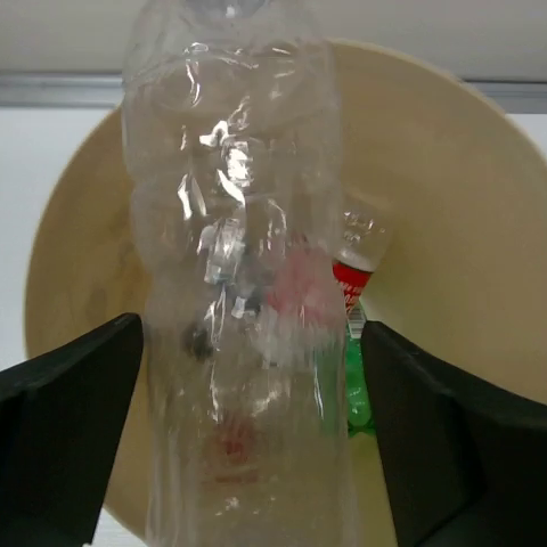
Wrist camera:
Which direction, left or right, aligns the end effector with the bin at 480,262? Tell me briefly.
Right, that's it.

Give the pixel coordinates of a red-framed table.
I can't tell, because I don't see any red-framed table.

